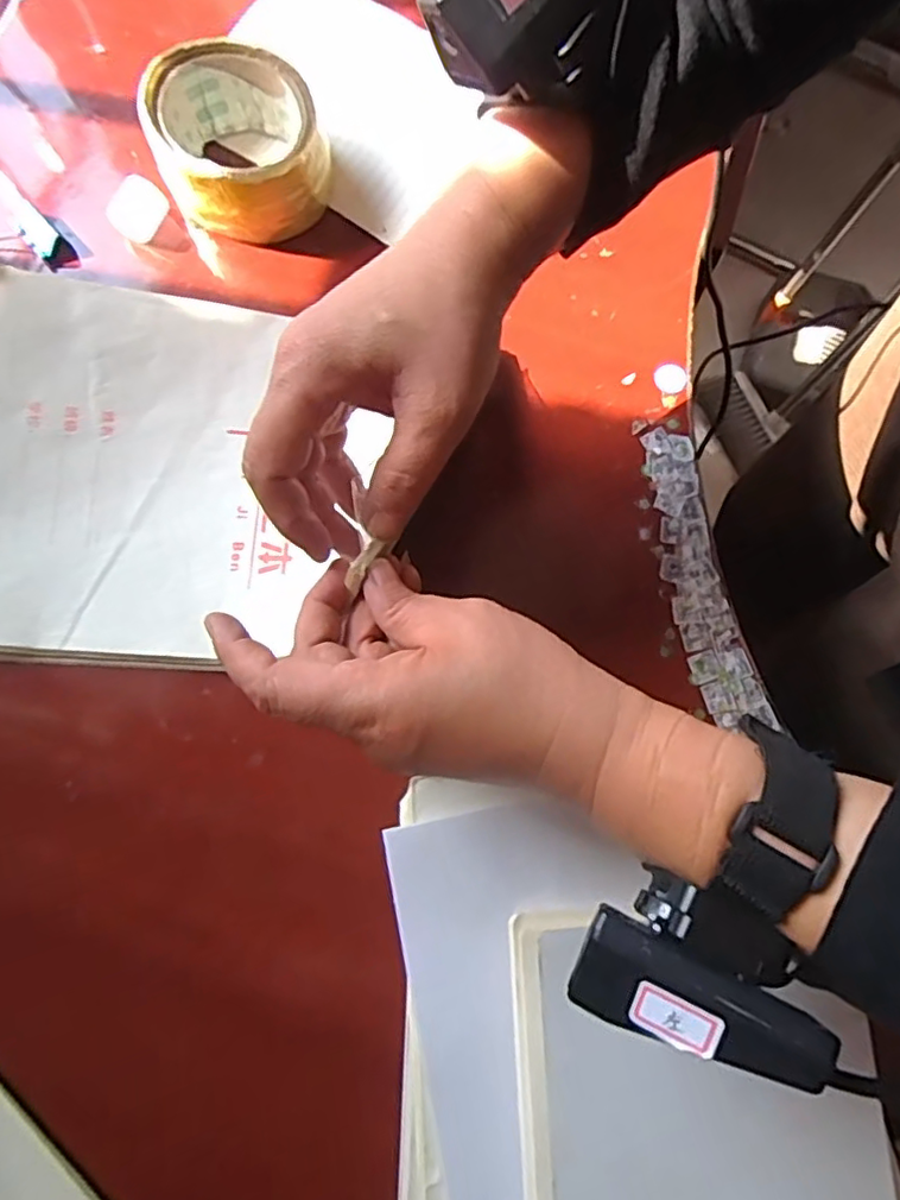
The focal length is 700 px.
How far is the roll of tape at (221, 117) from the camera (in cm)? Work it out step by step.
Edges: (232, 41), (232, 240)
Actual size ~ 11.2 cm
Apparent size = 240 - 41 = 199 px
Distance from the camera = focal length * actual size / apparent size = 700 * 11.2 / 199 = 39.4 cm
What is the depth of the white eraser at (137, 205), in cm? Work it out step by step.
Edges: (154, 184), (120, 235)
Actual size ~ 3.5 cm
Apparent size = sqrt((154 - 120)**2 + (235 - 184)**2) = 61 px
Distance from the camera = focal length * actual size / apparent size = 700 * 3.5 / 61 = 40.2 cm
